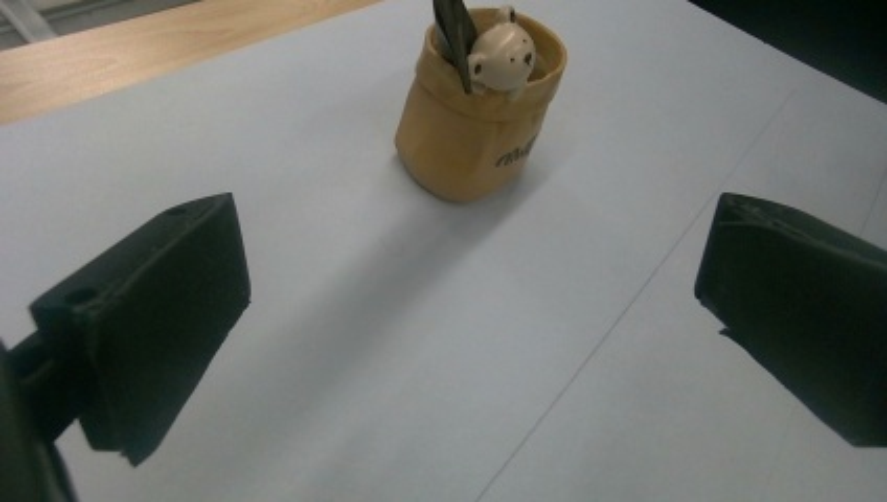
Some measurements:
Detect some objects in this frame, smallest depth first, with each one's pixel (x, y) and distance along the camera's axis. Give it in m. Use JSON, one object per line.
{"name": "dark metal utensil", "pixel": [457, 32], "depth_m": 0.181}
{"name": "white animal figurine", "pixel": [503, 55], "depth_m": 0.186}
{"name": "brown cup", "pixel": [461, 147], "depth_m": 0.231}

